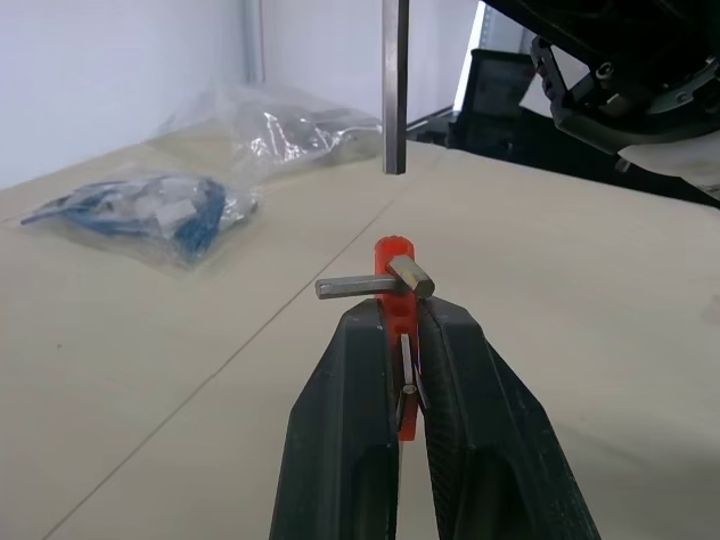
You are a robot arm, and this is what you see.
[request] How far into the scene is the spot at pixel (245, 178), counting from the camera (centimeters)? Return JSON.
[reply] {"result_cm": 54.0}
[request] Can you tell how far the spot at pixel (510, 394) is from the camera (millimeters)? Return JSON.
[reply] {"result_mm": 66}
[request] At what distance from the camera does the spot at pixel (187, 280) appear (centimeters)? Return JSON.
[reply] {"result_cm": 37.7}
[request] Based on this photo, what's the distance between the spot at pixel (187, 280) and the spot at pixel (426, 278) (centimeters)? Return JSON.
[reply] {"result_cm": 33.0}
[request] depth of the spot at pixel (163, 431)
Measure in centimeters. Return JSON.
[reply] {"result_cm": 25.7}
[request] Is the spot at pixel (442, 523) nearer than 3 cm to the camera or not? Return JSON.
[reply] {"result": false}
